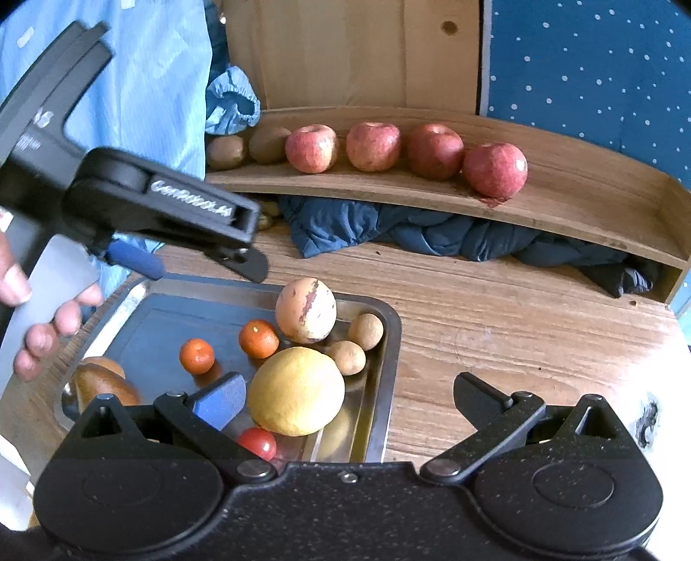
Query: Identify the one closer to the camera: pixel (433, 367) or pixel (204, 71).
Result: Pixel (433, 367).
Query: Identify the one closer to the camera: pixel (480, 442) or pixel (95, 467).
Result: Pixel (95, 467).
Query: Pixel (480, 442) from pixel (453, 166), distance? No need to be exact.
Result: 0.32 m.
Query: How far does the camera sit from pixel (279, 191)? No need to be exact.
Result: 0.36 m.
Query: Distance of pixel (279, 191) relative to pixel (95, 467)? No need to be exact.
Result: 0.36 m.
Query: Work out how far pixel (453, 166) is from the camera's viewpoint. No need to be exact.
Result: 0.32 m.
